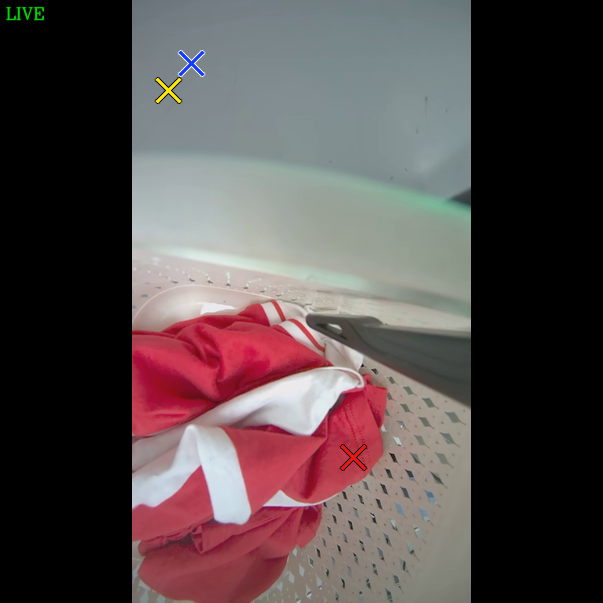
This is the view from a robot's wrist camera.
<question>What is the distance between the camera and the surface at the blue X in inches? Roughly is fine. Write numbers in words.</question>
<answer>Thirteen inches.</answer>
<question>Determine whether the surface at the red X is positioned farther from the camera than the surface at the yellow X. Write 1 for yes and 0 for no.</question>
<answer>0</answer>
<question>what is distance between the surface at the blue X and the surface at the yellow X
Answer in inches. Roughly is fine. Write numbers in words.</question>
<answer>Two inches.</answer>
